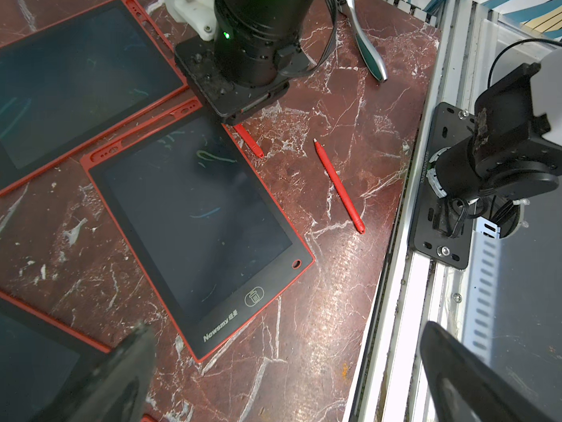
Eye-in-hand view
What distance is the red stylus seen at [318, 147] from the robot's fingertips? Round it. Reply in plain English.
The red stylus seen at [318, 147] sits 10 inches from the gripper's fingertips.
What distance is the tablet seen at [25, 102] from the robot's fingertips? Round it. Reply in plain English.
The tablet seen at [25, 102] sits 14 inches from the gripper's fingertips.
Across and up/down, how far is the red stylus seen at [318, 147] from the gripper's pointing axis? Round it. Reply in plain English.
The sideways and vertical offset from the gripper's axis to the red stylus seen at [318, 147] is 2 inches right and 1 inch down.
